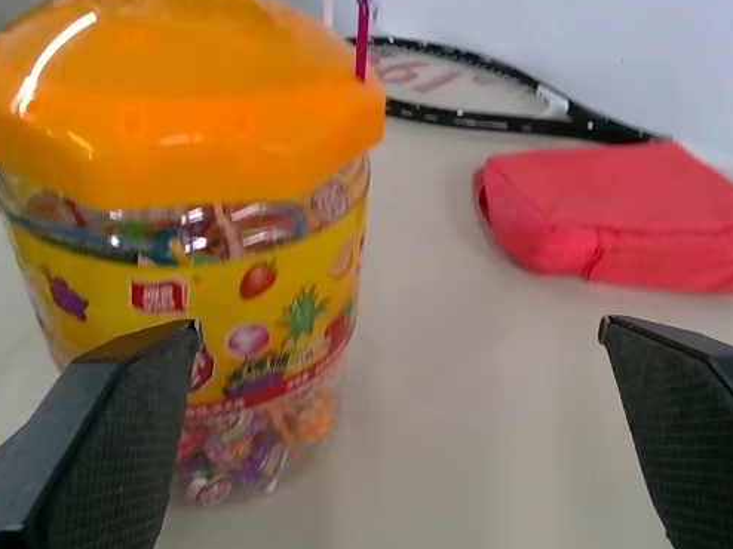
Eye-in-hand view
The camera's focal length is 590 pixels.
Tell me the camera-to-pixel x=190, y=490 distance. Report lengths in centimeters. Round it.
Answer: 27 cm
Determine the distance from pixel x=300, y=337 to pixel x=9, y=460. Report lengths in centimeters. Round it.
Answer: 17 cm
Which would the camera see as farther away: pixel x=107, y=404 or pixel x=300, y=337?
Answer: Pixel x=300, y=337
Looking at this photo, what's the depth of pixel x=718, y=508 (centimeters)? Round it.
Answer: 7 cm
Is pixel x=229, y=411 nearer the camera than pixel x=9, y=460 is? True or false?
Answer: False
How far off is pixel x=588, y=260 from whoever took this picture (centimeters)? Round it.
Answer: 43 cm
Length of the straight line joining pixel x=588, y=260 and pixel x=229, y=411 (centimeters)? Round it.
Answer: 31 cm
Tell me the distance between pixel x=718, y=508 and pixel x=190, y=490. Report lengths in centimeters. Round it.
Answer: 24 cm
